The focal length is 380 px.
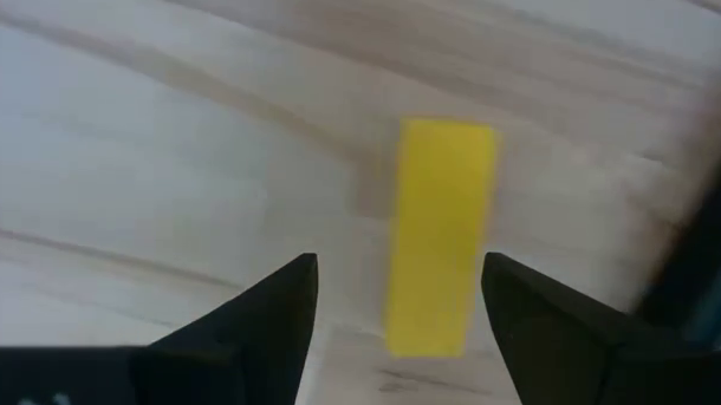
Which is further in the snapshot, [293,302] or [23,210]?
[23,210]

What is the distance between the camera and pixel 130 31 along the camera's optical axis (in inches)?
4.09

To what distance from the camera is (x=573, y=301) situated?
73 mm

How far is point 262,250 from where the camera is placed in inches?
5.03

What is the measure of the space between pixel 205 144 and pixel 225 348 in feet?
0.248

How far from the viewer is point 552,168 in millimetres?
127

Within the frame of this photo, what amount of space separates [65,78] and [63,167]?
1.02 inches

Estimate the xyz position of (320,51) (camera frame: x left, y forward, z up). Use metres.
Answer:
(0.011, 0.109, 0.043)

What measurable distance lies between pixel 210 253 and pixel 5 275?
0.214ft

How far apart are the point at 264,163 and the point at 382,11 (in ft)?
0.185

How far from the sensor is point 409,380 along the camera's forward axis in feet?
0.497

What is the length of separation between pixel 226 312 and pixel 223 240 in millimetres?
60

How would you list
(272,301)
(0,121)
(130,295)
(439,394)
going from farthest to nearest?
(439,394)
(130,295)
(0,121)
(272,301)

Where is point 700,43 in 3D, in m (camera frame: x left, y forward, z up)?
(-0.107, 0.117, 0.050)

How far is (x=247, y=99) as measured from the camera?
0.112m

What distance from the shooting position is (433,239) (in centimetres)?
12.3

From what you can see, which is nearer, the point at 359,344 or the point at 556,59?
the point at 556,59

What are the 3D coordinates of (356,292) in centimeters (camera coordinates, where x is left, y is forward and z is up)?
(0.1, 13.6, -3.2)

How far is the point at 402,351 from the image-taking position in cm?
13.8

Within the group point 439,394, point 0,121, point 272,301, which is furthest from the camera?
point 439,394

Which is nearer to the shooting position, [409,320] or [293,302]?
[293,302]

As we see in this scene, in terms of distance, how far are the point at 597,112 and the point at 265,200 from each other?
111 mm

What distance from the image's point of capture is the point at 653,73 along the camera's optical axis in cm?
11.9
